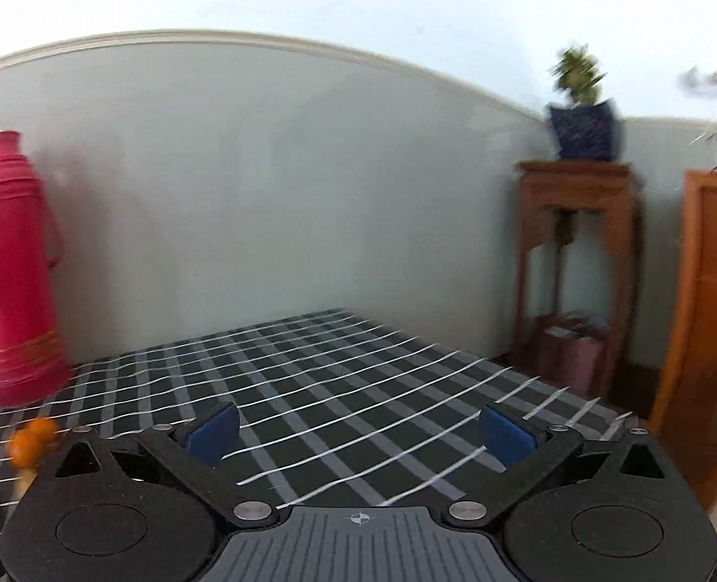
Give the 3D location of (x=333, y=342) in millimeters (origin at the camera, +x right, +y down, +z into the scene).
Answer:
(-35, 75, 528)

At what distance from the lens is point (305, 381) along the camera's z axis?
1.324ft

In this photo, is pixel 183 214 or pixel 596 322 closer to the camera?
pixel 183 214

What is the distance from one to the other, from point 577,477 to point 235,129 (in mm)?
651

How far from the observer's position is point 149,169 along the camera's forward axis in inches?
19.50

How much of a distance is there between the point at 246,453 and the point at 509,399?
0.833 feet

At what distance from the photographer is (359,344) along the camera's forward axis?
0.517 meters

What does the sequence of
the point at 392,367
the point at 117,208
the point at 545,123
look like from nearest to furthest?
the point at 392,367, the point at 117,208, the point at 545,123

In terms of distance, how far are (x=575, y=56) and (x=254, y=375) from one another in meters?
1.075

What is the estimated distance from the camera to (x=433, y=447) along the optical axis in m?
0.270

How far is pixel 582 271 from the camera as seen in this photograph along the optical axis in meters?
1.067

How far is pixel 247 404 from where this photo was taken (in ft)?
1.153

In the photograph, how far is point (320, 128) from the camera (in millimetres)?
654

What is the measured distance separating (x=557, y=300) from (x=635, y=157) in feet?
1.869

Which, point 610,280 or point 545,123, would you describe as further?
point 545,123

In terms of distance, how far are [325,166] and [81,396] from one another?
56.4 centimetres

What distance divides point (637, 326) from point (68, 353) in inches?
56.96

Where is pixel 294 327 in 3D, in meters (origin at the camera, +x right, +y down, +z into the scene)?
(-0.105, 0.060, 0.597)

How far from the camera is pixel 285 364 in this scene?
17.79 inches

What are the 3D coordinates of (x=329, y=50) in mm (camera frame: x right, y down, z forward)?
(-58, -494, 630)

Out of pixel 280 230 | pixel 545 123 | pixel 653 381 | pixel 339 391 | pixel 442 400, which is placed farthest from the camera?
pixel 545 123

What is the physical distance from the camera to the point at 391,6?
0.713 metres

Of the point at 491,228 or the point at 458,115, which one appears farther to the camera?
the point at 491,228
